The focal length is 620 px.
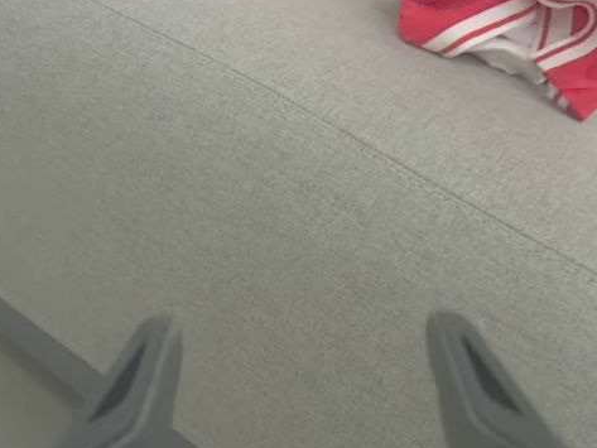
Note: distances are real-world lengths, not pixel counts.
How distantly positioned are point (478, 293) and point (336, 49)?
16.6cm

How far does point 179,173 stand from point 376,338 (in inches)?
5.43

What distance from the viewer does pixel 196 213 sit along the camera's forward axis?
13.32 inches

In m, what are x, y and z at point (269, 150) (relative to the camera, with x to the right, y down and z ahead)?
(-0.013, -0.037, 0.320)

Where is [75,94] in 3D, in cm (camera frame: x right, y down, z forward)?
(-12.7, -7.5, 36.7)

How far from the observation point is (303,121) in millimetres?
321

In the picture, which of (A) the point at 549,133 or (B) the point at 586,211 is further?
(A) the point at 549,133

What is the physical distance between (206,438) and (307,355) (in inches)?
4.05

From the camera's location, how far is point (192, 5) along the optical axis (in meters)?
0.37

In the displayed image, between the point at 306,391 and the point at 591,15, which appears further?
the point at 591,15

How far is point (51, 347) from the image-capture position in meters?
0.43

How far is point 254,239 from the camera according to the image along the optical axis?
0.32 metres

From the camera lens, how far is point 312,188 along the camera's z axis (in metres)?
0.31

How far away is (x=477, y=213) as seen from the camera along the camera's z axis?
0.29 meters

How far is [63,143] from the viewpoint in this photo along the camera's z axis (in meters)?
0.37

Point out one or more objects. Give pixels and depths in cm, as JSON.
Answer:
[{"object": "seat", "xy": [265, 159], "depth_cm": 32.0}]

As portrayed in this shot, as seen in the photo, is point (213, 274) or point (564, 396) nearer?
point (564, 396)

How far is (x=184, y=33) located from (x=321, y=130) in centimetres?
10.4
